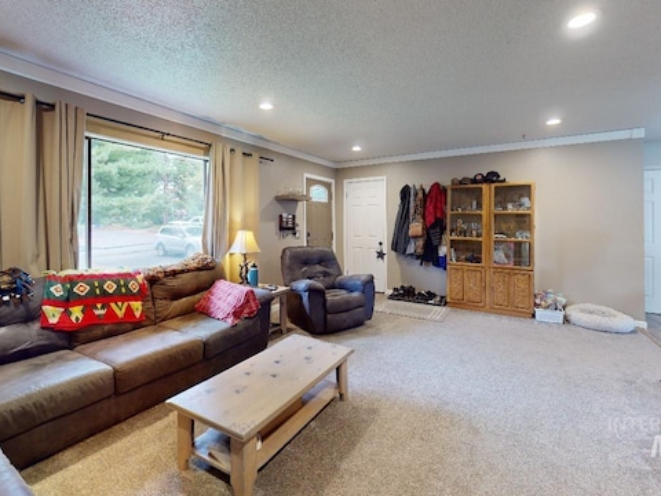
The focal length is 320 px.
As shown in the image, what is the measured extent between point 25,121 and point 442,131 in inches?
161

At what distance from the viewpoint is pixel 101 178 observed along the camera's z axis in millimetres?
2913

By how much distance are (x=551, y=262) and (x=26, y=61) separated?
5.96m

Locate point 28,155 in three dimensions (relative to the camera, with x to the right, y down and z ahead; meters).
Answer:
(-2.16, -0.66, 2.27)

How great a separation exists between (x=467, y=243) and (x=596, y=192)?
1696mm

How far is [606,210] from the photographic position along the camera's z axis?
4.22 m

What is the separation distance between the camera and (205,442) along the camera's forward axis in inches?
65.7

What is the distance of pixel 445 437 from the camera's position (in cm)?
193

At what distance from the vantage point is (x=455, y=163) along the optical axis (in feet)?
16.8

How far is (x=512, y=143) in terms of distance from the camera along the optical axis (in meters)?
4.67

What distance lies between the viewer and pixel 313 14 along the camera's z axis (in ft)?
5.96

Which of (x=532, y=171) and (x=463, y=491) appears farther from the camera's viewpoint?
(x=532, y=171)

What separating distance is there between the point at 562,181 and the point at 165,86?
4.91m

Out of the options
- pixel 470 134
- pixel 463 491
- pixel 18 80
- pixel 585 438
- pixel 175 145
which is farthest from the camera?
pixel 470 134

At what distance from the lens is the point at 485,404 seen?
2285mm

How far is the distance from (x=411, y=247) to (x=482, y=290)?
4.21 feet

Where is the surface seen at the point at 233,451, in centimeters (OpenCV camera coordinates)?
(-43, 90, 142)

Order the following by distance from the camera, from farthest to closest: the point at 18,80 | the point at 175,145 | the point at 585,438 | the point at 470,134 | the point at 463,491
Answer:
the point at 470,134
the point at 175,145
the point at 18,80
the point at 585,438
the point at 463,491

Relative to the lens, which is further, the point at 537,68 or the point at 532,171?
the point at 532,171

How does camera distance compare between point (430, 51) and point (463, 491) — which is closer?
point (463, 491)

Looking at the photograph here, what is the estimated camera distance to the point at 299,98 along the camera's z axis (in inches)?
118

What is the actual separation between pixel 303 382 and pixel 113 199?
2565 mm

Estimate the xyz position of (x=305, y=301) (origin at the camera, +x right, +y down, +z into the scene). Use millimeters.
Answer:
(-290, 598, 3623)
